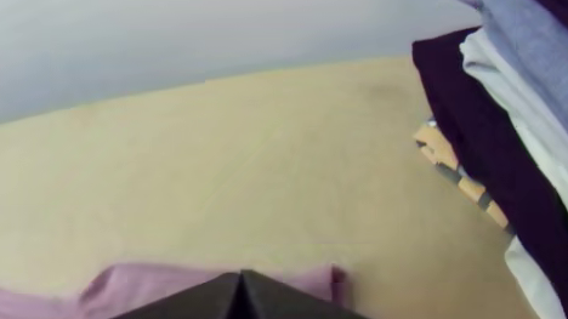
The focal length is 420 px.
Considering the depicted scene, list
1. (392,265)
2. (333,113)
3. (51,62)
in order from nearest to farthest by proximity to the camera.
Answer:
1. (392,265)
2. (333,113)
3. (51,62)

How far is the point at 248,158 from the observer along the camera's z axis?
302mm

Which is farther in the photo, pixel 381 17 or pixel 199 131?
pixel 381 17

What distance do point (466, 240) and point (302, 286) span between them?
0.098m

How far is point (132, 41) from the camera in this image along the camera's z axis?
0.447 metres

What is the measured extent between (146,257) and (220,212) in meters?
0.061

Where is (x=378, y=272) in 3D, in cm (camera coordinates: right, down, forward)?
(5.3, 6.2, 22.3)

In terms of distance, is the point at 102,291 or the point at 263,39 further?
the point at 263,39

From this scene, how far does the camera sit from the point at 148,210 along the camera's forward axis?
0.299 metres

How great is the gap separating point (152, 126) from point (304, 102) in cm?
13.8

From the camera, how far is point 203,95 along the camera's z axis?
363 mm

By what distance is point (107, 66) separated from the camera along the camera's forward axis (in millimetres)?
479

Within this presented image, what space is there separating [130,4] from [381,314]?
387 mm

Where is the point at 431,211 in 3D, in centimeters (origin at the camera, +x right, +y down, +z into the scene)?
(8.8, 3.0, 23.6)

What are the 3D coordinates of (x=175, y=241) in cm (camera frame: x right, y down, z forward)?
(-7.4, 5.6, 27.4)

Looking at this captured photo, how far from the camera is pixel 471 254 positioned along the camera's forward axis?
212 millimetres

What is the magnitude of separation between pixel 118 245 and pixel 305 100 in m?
0.180

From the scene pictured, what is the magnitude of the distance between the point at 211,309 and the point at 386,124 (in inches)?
9.28

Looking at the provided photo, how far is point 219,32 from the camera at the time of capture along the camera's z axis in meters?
0.428

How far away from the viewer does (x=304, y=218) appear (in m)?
0.258

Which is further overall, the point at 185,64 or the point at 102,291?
the point at 185,64

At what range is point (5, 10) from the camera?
1.352 ft

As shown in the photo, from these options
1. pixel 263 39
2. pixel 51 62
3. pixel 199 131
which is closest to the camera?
pixel 199 131
